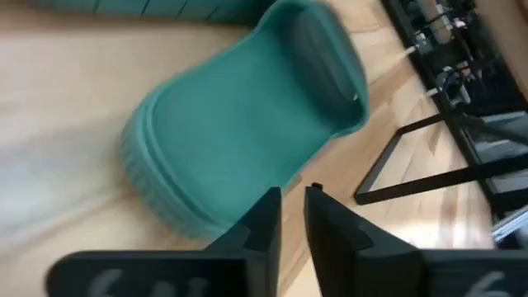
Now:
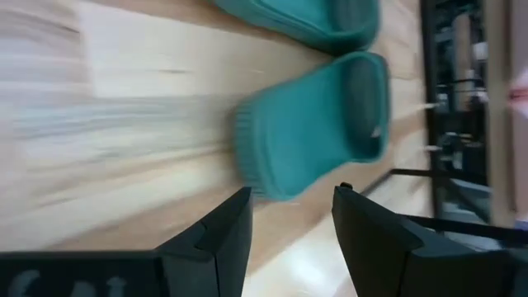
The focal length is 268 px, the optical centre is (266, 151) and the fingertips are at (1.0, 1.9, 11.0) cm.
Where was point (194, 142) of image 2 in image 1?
[73, 197]
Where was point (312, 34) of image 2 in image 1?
[220, 1]
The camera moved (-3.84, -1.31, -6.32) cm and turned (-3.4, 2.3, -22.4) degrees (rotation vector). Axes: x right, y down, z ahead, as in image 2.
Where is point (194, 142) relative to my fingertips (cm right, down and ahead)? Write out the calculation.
Same point in image 1: (73, 197)
Lens distortion: small
Without the rotation = (73, 197) rotated by (3.4, -2.3, 22.4) degrees = (56, 101)
Disparity in x = 56 − 194 = -138 px
Pixels from centre = 56 − 266 = -210 px
Depth = (focal length × move right − pixels from centre × move ahead) / disparity = (268 × (-3.84) − (-210) × (-6.32)) / (-138) = (-1029.12 − 1327.2) / (-138) = -2356.32 / (-138) = 17.1 cm
Right of the camera = (x − centre x) × depth / focal length = (194 − 266) × 17.1 / 268 = -4.6 cm
Down from the camera = (y − centre y) × depth / focal length = (142 − 151) × 17.1 / 268 = -0.6 cm
Offset = (right, down, depth) − fingertips = (-4.6, -0.6, 17.1) − (1.0, 1.9, 11.0) = (-5.6, -2.5, 6.1) cm
If I closed now, would that point be between the fingertips? no
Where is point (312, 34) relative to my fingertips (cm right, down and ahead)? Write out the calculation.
Same point in image 1: (220, 1)
Lens distortion: small
Without the rotation = (220, 1) rotated by (3.4, -2.3, 22.4) degrees = (274, -30)
Disparity in y = -30 − 34 = -64 px
Pixels from centre = -30 − 151 = -181 px
Depth = (focal length × move down − pixels from centre × move ahead) / disparity = (268 × (-1.31) − (-181) × (-6.32)) / (-64) = (-351.08 − 1143.92) / (-64) = -1495 / (-64) = 23.4 cm
Right of the camera = (x − centre x) × depth / focal length = (312 − 266) × 23.4 / 268 = 4.0 cm
Down from the camera = (y − centre y) × depth / focal length = (34 − 151) × 23.4 / 268 = -10.2 cm
Offset = (right, down, depth) − fingertips = (4.0, -10.2, 23.4) − (1.0, 1.9, 11.0) = (3.0, -12.1, 12.4) cm
If I closed now, would that point be between the fingertips? no
